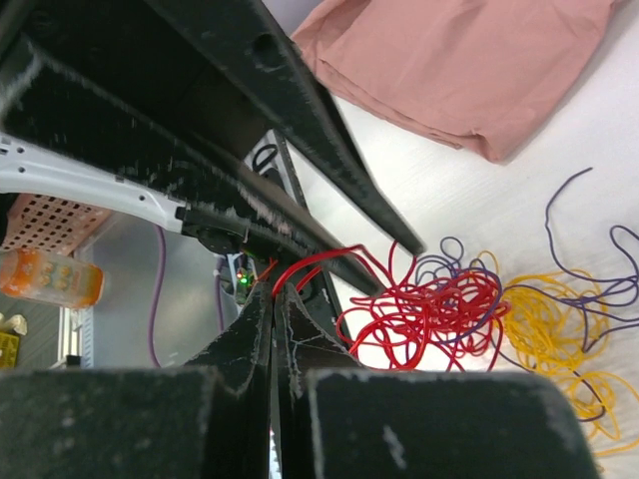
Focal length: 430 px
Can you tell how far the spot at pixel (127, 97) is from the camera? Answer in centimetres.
Estimated at 11.0 centimetres.
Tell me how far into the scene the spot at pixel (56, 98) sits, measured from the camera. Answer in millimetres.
94 millimetres or so.
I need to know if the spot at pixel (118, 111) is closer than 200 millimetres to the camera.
Yes.
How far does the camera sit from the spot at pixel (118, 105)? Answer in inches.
Somewhere near 4.0 inches.
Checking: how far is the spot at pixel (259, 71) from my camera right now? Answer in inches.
I'd say 4.4 inches.
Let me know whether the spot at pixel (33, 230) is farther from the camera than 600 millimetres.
Yes.
